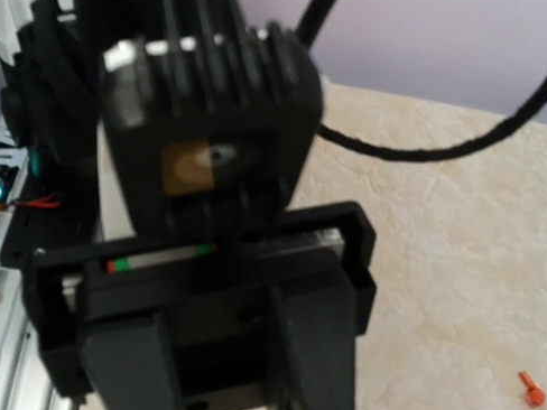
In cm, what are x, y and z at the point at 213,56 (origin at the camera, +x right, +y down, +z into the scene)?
(-0.9, -2.1, 8.2)

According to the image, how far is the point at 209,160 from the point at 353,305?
0.065 meters

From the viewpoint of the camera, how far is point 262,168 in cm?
10.2

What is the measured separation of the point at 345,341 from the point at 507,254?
0.426 metres

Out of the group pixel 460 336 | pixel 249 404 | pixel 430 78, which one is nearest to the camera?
pixel 249 404

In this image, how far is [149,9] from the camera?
0.549ft

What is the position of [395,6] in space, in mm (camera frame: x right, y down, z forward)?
(129, -214, 589)

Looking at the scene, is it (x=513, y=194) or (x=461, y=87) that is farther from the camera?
(x=461, y=87)

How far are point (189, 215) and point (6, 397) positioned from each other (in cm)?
33.2

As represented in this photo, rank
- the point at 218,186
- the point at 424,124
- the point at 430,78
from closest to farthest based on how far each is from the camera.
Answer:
the point at 218,186 → the point at 424,124 → the point at 430,78

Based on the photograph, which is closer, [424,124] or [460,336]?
[460,336]

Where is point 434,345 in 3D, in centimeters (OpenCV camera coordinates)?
(12.9, 11.3, 44.2)

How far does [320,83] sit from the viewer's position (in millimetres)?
87

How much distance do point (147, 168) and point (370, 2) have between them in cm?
55.3

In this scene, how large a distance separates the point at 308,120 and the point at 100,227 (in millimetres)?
391

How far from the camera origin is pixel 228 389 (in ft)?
0.560

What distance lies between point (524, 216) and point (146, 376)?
1.658 ft

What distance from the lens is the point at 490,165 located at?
1.906ft

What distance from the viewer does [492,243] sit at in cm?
51.6

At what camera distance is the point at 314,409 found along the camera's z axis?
0.126 metres

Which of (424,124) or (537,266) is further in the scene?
(424,124)

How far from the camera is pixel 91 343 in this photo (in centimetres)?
12.7

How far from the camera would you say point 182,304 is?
138 millimetres
